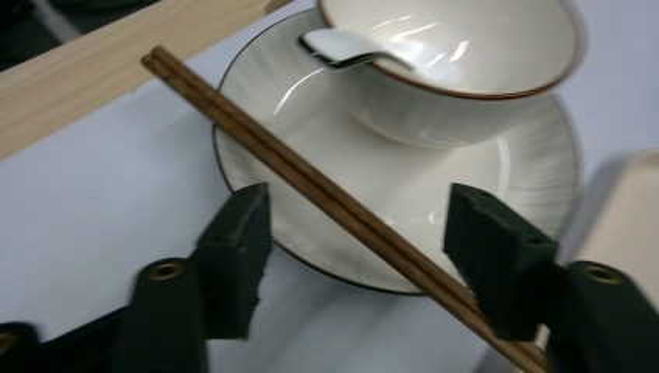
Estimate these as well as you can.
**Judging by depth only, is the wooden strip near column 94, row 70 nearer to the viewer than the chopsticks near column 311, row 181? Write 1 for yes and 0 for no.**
0

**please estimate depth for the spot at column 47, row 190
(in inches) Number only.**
6.8

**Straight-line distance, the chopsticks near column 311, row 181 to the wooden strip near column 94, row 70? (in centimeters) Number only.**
19.3

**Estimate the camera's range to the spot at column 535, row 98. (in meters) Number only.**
0.127

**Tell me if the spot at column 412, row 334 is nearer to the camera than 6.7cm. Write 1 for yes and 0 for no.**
0

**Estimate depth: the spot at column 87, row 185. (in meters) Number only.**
0.174

